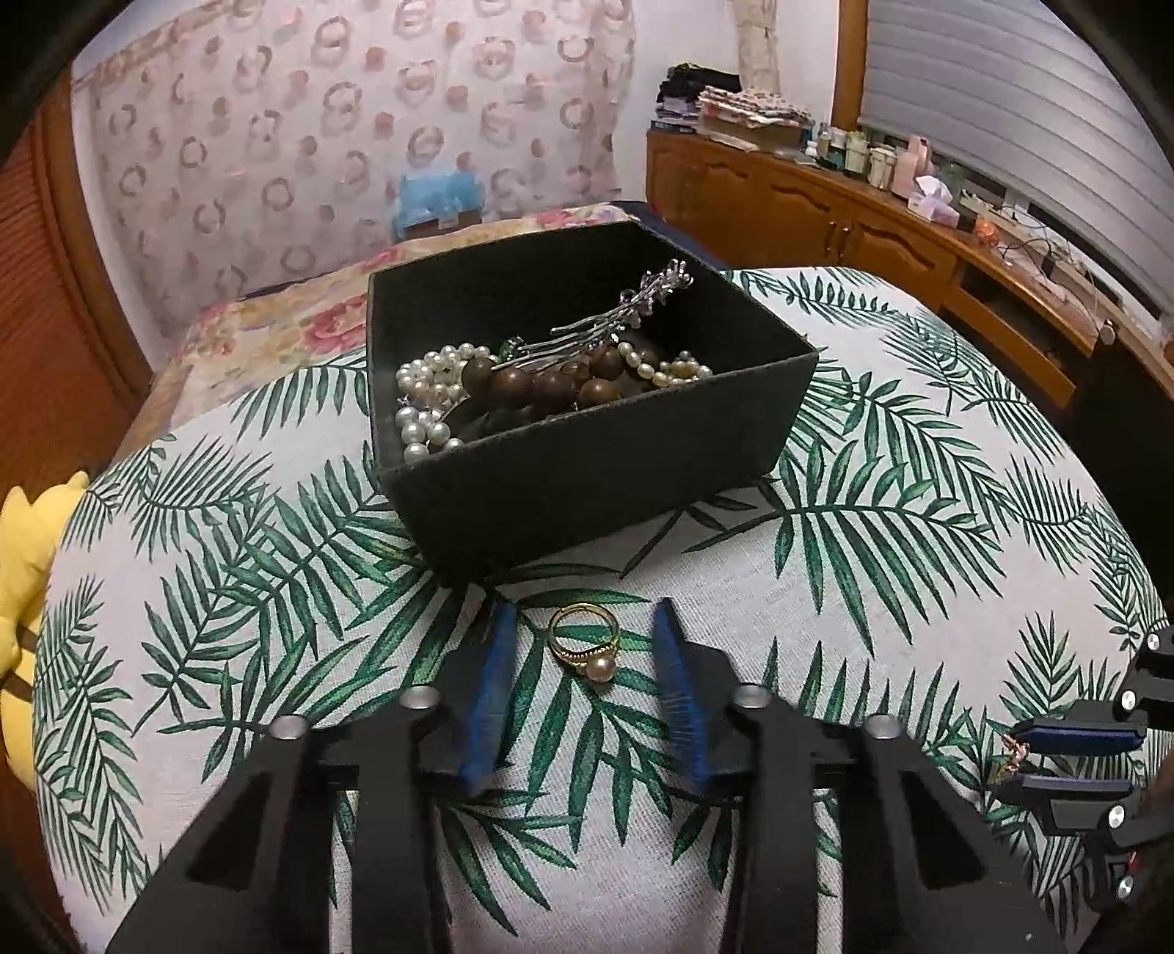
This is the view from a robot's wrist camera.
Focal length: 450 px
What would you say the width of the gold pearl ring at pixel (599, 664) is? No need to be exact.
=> 21 mm
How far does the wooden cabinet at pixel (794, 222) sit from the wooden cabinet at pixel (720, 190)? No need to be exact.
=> 404 mm
